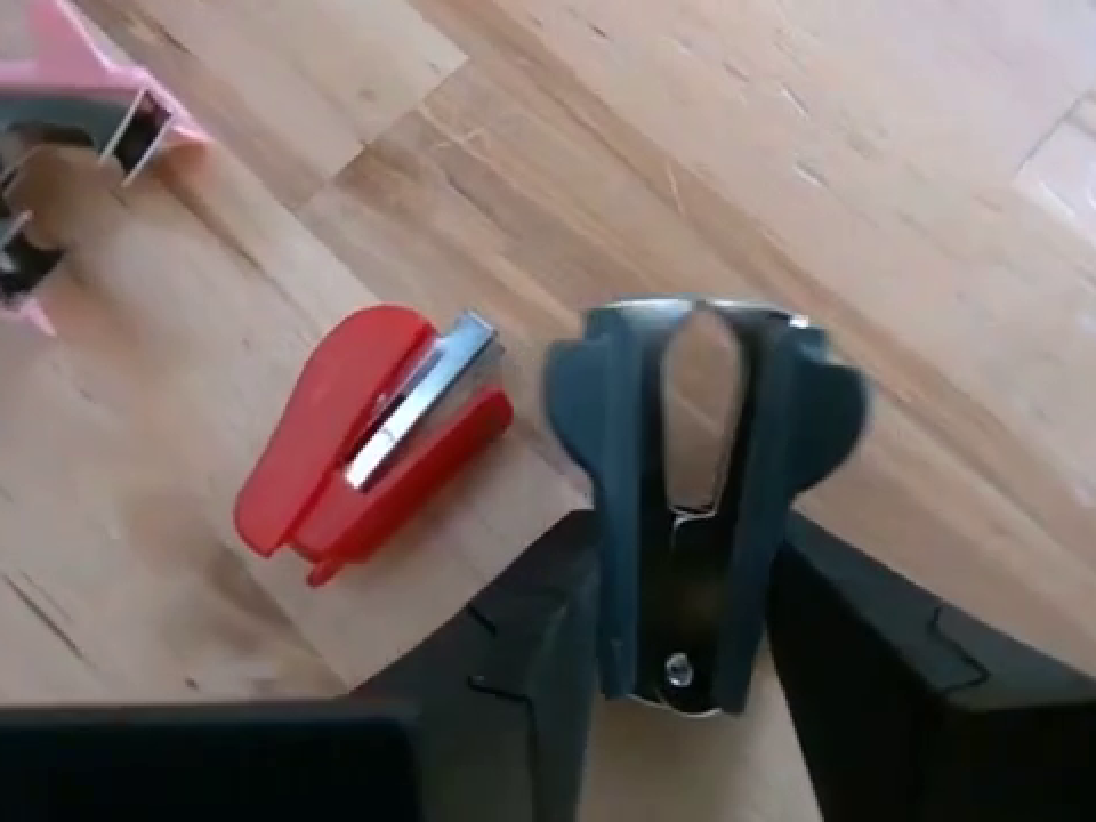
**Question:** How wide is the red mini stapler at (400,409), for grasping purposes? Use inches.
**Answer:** Something like 1.0 inches.

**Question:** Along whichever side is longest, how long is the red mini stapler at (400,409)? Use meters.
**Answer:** Around 0.042 meters long.

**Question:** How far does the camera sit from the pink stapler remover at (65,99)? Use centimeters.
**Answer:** Roughly 11.5 centimeters from the viewpoint.

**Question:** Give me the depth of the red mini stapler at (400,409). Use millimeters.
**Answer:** About 99 millimeters from the camera.

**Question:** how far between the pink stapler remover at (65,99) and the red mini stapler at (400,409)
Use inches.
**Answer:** roughly 3.1 inches

